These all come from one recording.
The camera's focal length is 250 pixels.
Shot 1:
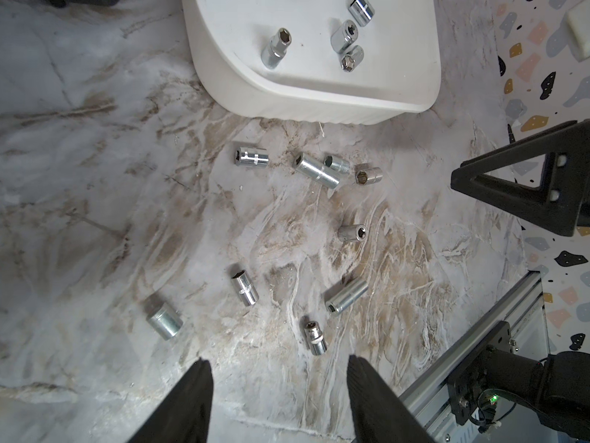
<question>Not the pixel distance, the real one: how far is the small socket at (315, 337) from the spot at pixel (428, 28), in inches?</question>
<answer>around 12.0 in</answer>
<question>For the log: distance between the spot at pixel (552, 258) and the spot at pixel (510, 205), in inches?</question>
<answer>around 21.4 in</answer>
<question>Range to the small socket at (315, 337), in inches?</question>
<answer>around 8.9 in</answer>
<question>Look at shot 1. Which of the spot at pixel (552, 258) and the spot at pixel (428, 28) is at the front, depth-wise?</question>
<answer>the spot at pixel (428, 28)</answer>
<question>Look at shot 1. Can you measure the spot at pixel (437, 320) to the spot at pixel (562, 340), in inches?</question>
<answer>around 18.2 in</answer>
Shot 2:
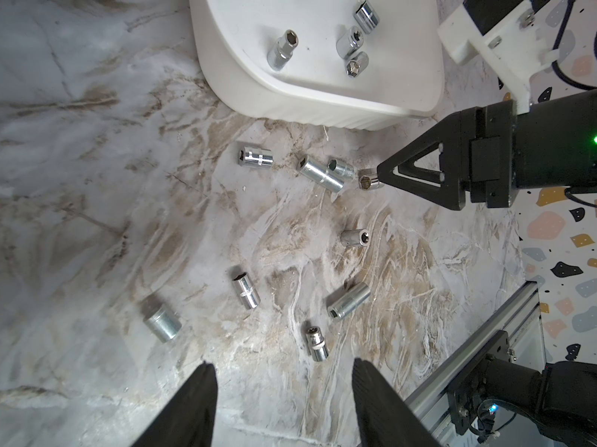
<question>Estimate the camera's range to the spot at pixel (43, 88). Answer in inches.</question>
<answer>around 5.6 in</answer>
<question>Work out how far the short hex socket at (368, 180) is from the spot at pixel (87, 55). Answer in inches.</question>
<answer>around 9.8 in</answer>
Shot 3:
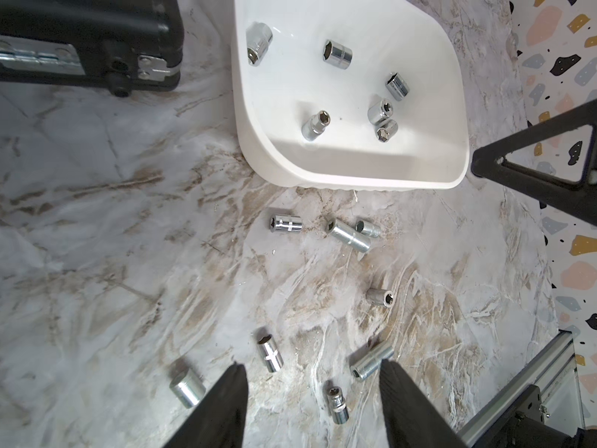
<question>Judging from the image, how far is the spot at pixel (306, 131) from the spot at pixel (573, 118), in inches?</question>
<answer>around 7.1 in</answer>
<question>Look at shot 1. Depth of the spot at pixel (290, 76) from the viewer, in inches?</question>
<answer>around 9.5 in</answer>
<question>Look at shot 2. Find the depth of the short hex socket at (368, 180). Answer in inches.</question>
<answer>around 11.0 in</answer>
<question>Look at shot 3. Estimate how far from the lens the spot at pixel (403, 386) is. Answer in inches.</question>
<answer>around 2.9 in</answer>
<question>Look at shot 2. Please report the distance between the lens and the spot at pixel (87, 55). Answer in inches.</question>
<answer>around 6.1 in</answer>
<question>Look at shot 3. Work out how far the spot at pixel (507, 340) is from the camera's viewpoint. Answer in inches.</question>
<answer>around 15.2 in</answer>
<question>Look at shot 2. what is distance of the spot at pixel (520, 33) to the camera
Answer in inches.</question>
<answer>around 7.4 in</answer>
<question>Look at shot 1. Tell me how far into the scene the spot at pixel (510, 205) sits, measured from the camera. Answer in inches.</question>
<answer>around 7.8 in</answer>
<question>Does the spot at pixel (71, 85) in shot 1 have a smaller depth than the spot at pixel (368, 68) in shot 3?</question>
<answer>yes</answer>
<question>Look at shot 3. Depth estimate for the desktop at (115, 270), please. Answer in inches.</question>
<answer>around 6.8 in</answer>
